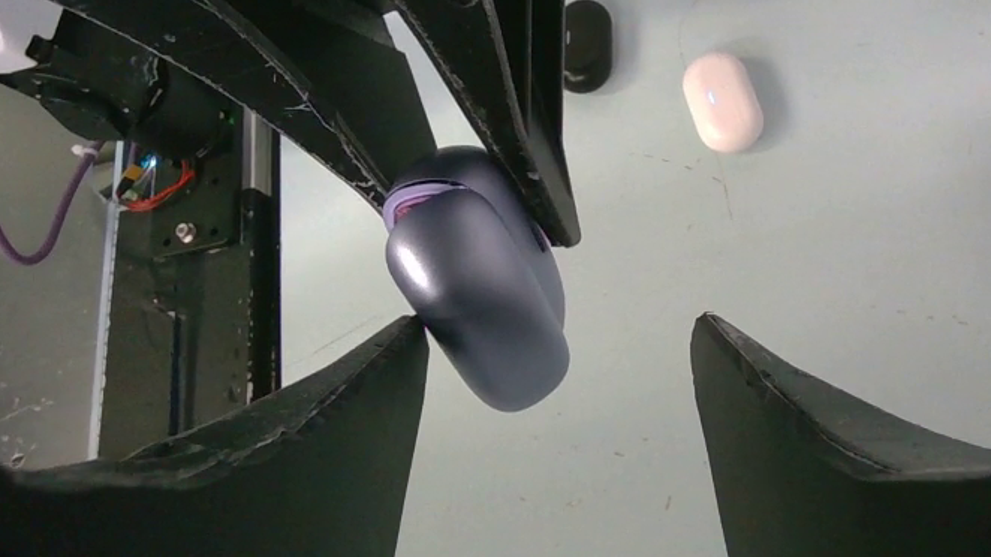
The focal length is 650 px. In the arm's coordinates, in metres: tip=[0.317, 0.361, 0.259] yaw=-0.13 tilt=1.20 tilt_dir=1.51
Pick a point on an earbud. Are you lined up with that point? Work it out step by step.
Earbud: at (470, 262)
Going straight down, the gripper lands at: (560, 328)
Error right in the picture ~ -0.013 m
Error up in the picture ~ 0.009 m
Picture right, in the arm's axes = (cos(yaw), sin(yaw)) = (cos(-0.13), sin(-0.13)) = (0.992, -0.130)
Picture up, in the arm's axes = (-sin(yaw), cos(yaw)) = (0.130, 0.992)
Move = error right * picture right + error up * picture up = -0.013 * (0.992, -0.130) + 0.009 * (0.130, 0.992) = (-0.012, 0.011) m
Goal = tip + move = (0.317, 0.361) + (-0.012, 0.011) = (0.305, 0.372) m
Length of the move = sqrt((-0.012)**2 + 0.011**2) = 0.016 m
Lined up (within 0.02 m)? 0.016 < 0.02, so yes
